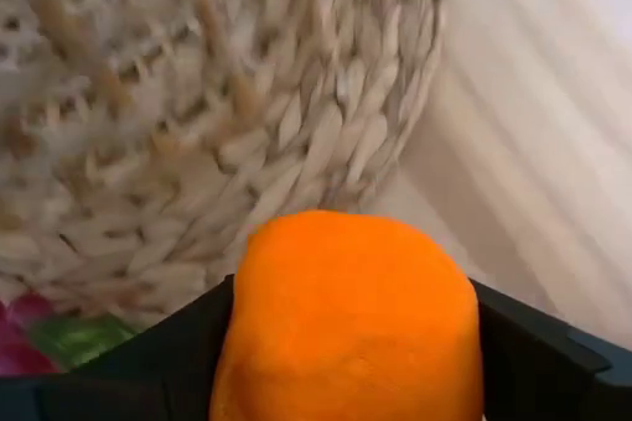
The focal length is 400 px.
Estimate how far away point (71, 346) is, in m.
0.135
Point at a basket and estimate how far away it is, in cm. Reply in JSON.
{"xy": [109, 199], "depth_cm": 19.3}
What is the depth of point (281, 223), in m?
0.097
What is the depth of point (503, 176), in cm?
18.2
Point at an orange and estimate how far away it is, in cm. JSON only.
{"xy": [348, 365], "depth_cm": 7.2}
